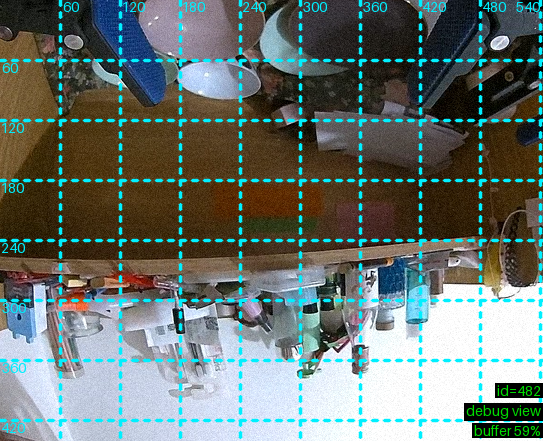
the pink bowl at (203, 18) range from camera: 32 cm
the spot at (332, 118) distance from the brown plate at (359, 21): 16 cm
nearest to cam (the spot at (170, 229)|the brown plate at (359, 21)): The brown plate at (359, 21)
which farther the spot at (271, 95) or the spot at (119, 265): The spot at (271, 95)
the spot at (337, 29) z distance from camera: 34 cm
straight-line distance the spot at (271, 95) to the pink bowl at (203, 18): 20 cm
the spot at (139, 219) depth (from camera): 46 cm
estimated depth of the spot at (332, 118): 44 cm
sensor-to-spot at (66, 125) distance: 43 cm
